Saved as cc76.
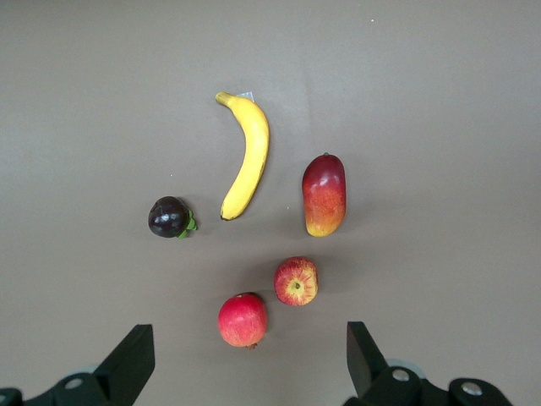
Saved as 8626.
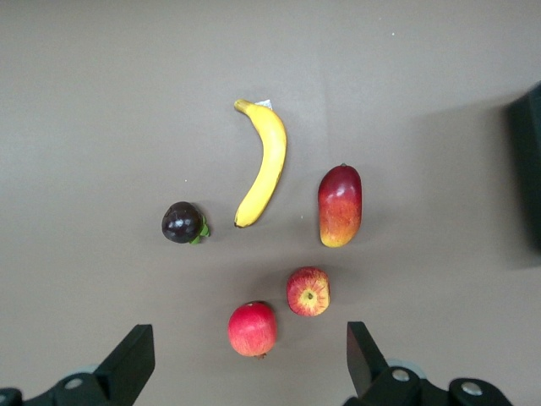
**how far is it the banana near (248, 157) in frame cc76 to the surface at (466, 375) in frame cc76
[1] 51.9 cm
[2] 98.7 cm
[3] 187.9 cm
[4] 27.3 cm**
1

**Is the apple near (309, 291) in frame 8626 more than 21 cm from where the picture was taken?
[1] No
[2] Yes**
2

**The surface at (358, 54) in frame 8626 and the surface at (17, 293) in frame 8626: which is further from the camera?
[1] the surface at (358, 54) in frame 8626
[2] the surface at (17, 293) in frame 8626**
2

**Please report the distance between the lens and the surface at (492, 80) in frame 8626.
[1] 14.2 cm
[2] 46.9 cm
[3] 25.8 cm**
2

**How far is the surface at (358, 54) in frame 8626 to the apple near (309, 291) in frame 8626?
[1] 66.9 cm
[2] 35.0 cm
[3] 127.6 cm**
2

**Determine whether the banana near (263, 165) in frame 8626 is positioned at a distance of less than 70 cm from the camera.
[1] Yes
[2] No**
1

